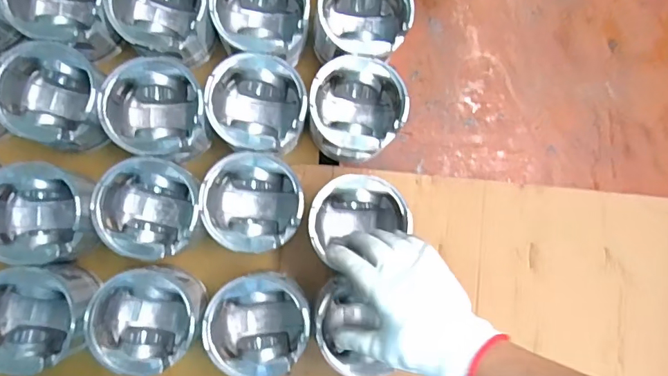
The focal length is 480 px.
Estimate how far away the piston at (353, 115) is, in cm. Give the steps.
Edges: (358, 55), (358, 163)
Physical size ≈ 13.1 cm
Apparent size = 163 - 55 = 108 px
Distance from the camera = focal length * physical size / apparent size = 480 * 13.1 / 108 = 58.2 cm
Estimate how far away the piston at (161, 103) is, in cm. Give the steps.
Edges: (97, 111), (205, 111)
Physical size ≈ 12.7 cm
Apparent size = 205 - 97 = 108 px
Distance from the camera = focal length * physical size / apparent size = 480 * 12.7 / 108 = 56.4 cm
